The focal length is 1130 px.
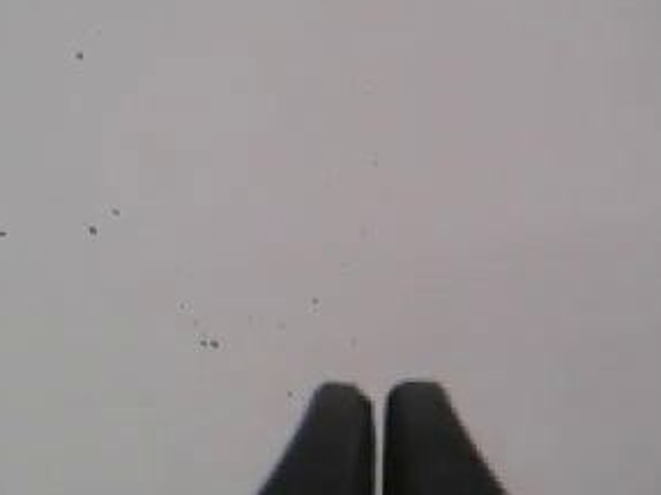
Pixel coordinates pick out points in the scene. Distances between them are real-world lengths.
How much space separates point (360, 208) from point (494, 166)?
0.081 metres

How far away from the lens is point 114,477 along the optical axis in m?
0.722

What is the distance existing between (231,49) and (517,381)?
24.7cm

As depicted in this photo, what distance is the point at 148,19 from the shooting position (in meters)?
0.669

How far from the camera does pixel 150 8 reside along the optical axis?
667mm

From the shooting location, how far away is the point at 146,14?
669mm

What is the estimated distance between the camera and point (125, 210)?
693 millimetres

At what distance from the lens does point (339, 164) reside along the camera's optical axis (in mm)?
637

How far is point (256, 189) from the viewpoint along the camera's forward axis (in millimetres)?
659

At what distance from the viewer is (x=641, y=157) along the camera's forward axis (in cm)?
57.5

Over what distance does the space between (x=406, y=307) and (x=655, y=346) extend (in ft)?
0.446

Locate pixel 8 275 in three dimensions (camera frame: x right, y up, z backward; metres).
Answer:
(-0.201, -0.016, -0.730)

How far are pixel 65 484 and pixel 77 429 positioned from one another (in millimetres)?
37

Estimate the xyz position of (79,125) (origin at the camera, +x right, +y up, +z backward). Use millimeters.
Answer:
(-152, 75, -696)

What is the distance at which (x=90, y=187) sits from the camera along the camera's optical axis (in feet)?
2.294

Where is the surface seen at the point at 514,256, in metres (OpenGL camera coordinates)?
(0.099, -0.005, -0.608)

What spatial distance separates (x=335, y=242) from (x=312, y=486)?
0.546 m

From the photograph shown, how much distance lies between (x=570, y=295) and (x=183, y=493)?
26.8 cm
